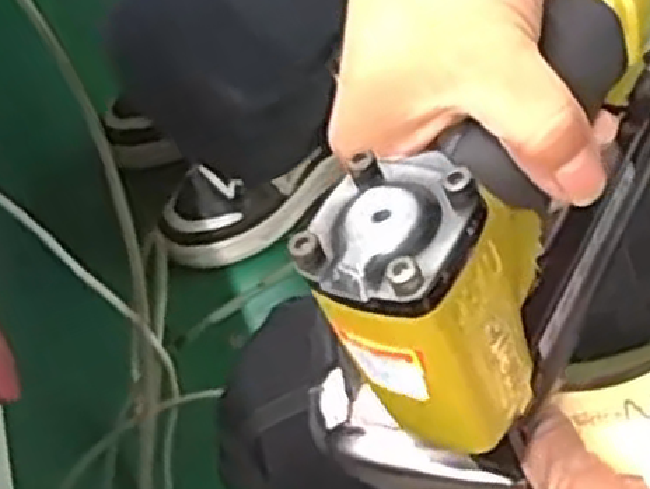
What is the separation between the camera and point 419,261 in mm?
270

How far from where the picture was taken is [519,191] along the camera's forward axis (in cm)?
31.9

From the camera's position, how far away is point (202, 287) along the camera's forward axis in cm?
121.3

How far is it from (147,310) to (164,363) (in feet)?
0.157

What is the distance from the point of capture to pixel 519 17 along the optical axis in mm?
312

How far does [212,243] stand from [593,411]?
0.851m

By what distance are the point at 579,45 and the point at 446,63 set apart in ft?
0.185

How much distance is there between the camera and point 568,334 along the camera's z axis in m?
0.381

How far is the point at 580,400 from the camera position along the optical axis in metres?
0.385

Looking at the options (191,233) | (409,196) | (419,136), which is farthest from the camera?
(191,233)

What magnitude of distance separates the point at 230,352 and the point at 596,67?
855mm

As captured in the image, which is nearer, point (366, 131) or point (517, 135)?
point (517, 135)

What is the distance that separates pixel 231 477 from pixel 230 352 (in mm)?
549

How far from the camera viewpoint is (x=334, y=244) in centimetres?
28.5

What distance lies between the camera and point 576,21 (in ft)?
1.129

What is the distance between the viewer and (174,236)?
46.86 inches

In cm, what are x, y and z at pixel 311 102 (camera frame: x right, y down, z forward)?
(-1.0, -11.1, 84.0)

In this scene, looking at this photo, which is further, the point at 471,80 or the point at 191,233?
the point at 191,233

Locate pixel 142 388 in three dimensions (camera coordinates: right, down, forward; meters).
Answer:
(-0.149, 0.118, 0.905)

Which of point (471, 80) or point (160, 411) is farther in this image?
point (160, 411)

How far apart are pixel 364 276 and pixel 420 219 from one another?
0.021m

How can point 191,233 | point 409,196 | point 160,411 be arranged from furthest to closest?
point 191,233 > point 160,411 > point 409,196

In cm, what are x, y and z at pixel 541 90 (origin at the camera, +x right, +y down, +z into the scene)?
(6.2, -4.4, 30.1)
